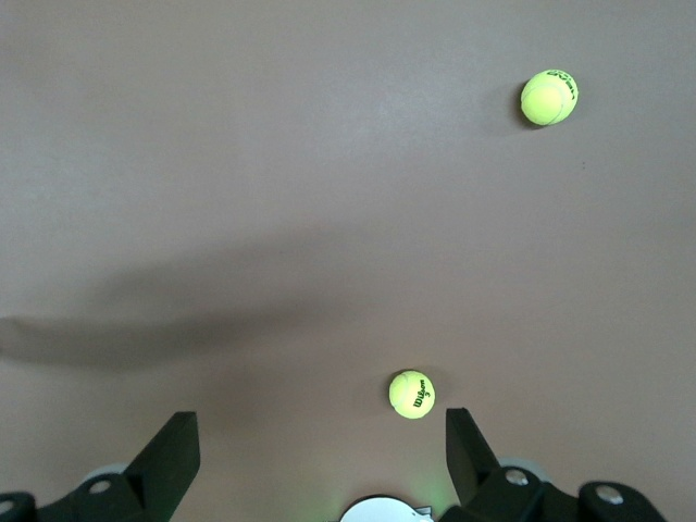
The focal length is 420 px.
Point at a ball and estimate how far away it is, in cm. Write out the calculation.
Position in the image: (549, 95)
Opposite edges: (531, 78), (568, 115)
Apparent span = √((568 − 531)² + (115 − 78)²) = 52 px
Physical span ≈ 6.6 cm
Distance = focal length × physical span / apparent span = 420 × 6.6 / 52 = 53.3 cm
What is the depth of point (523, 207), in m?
0.605
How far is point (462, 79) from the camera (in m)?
0.564
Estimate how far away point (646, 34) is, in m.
0.552
